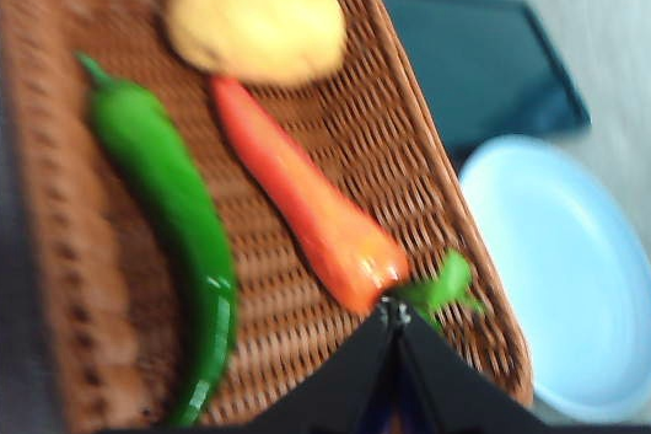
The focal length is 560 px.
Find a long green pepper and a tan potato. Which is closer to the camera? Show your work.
Long green pepper: at (138, 137), depth: about 24.0 cm
Tan potato: at (253, 17), depth: about 27.3 cm
Compare the depths: 24.0 < 27.3
Answer: long green pepper
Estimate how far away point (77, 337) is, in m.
0.177
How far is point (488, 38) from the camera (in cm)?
50.5
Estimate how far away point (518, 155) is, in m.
0.426
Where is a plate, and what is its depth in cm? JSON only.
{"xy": [566, 253], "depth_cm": 43.7}
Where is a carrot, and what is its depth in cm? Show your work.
Pixel: (351, 253)
Endpoints: (222, 126), (385, 290)
Span in the image = sqrt((385 - 222)^2 + (290 - 126)^2) = 231 px
True span: about 11.7 cm
Distance = focal length * true span / span in the image = 560 * 11.7 / 231 = 28.4 cm
